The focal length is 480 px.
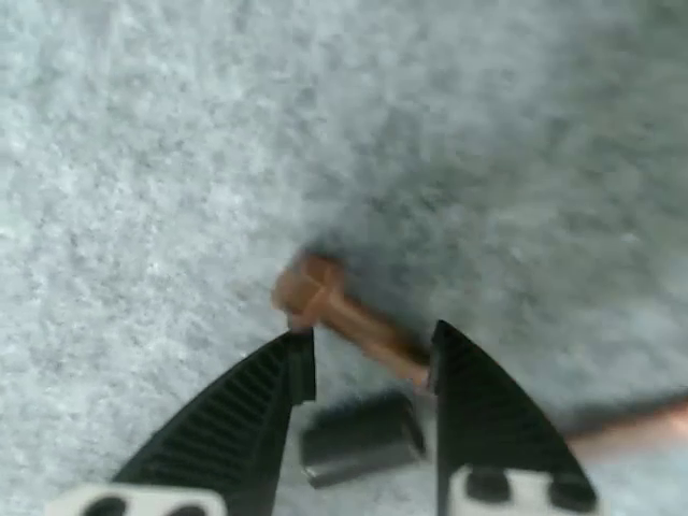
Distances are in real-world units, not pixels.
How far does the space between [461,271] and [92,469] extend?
147 mm

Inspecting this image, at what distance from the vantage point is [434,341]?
0.120 m

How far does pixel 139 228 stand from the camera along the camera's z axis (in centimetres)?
11.9

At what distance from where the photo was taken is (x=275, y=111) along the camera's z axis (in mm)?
102

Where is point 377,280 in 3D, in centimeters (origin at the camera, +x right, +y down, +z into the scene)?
(0.9, 0.5, 12.1)

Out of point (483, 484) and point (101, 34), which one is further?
point (101, 34)

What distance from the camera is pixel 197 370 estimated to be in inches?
5.62

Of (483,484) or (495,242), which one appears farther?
(495,242)

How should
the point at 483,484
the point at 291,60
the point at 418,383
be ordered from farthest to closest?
1. the point at 418,383
2. the point at 291,60
3. the point at 483,484

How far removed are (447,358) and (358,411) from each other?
0.048 meters

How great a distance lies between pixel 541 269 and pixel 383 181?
0.145 ft

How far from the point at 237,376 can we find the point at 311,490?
3.43 inches

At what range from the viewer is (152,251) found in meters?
0.122

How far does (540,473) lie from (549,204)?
58mm

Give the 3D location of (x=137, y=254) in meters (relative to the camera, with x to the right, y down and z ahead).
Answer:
(-0.052, -0.001, 0.123)

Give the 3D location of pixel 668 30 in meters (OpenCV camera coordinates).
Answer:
(0.061, -0.042, 0.090)

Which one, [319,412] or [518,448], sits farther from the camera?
[319,412]

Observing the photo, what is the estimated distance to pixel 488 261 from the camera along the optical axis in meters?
0.117

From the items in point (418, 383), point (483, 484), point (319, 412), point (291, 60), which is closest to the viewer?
point (483, 484)

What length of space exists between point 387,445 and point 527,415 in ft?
0.178

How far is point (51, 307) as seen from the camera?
0.134m

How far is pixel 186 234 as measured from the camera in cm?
11.9

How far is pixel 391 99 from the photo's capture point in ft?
0.326
